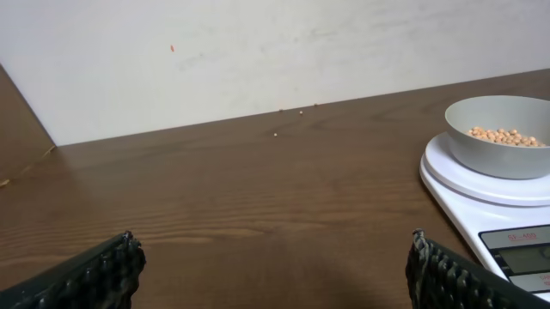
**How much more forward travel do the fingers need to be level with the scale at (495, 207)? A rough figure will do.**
15 cm.

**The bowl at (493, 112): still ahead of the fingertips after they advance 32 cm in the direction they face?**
No.

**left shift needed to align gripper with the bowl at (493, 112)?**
No.

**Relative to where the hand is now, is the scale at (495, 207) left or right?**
Right.

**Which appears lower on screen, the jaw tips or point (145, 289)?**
Point (145, 289).

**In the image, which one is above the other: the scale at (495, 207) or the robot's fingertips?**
The scale at (495, 207).

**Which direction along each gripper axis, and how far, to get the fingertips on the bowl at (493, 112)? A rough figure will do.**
Right 26 cm / down 3 cm / forward 25 cm.

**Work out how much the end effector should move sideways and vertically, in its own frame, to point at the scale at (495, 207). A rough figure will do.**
Right 21 cm / down 9 cm.

